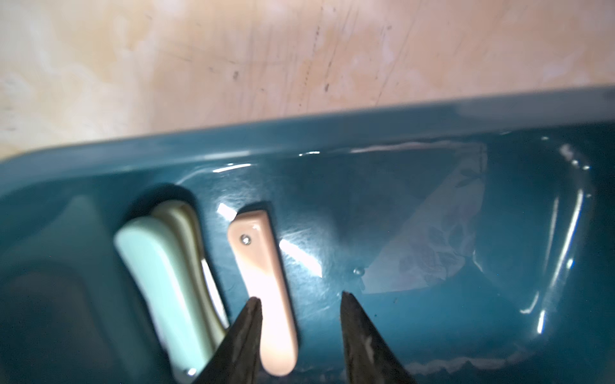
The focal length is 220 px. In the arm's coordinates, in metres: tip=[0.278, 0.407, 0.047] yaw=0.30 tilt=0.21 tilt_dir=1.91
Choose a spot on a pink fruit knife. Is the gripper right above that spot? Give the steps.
Pink fruit knife: at (266, 283)
Where the gripper would land: (304, 271)
Offset right in the picture ≈ -0.019 m
Offset up in the picture ≈ 0.002 m
Picture right, in the arm's axes = (cos(yaw), sin(yaw)) = (cos(0.30), sin(0.30)) = (0.955, 0.296)
Picture up, in the arm's axes = (-sin(yaw), cos(yaw)) = (-0.296, 0.955)
Move = offset right × picture right + offset up × picture up = -0.019 × (0.955, 0.296) + 0.002 × (-0.296, 0.955) = (-0.019, -0.004) m
Goal = tip + move = (0.278, 0.407) + (-0.019, -0.004) = (0.259, 0.403) m
Distance to move = √((-0.019)² + (-0.004)²) = 0.019 m
Lined up (within 0.02 m)? 0.019 < 0.02, so yes
